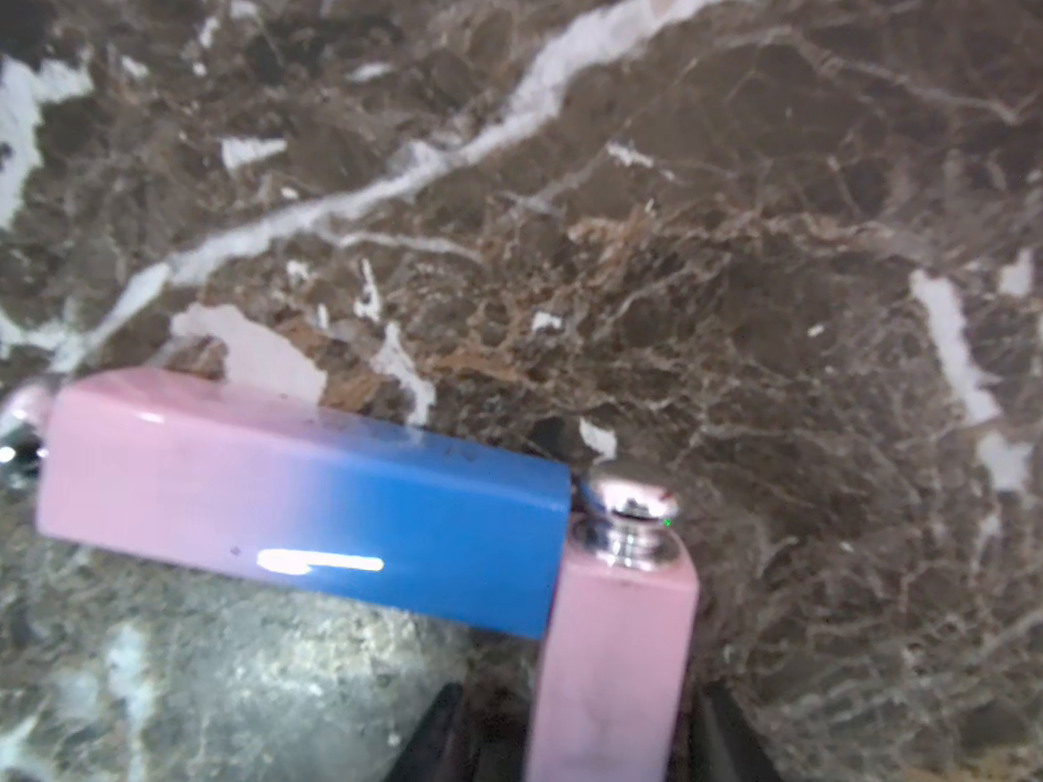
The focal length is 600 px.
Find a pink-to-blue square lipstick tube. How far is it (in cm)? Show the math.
Location: (195, 473)
Edges: (44, 440), (561, 551)
Size in pixels = sqrt((561 - 44)**2 + (551 - 440)**2) = 529 px
Real size ~ 7.0 cm
Distance = focal length * real size / size in pixels = 600 * 7.0 / 529 = 7.9 cm
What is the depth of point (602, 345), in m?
0.099
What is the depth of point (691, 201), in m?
0.098
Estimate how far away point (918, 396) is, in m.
0.101
